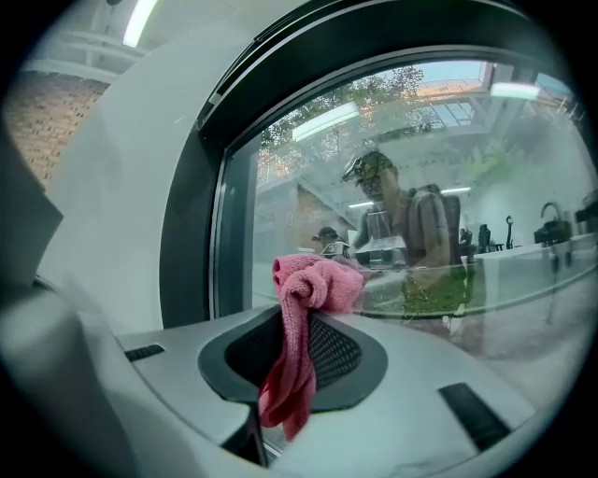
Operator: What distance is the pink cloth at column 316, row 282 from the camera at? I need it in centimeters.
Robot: Estimated at 9.1 cm.
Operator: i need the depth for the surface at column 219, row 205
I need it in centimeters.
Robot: About 28.7 cm from the camera.
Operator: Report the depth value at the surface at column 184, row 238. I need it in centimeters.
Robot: It's roughly 22.9 cm from the lens.
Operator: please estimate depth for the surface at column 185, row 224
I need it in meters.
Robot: That's 0.232 m.
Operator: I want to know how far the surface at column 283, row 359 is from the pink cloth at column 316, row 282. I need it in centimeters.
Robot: approx 7.2 cm
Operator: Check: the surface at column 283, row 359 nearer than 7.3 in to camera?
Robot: Yes
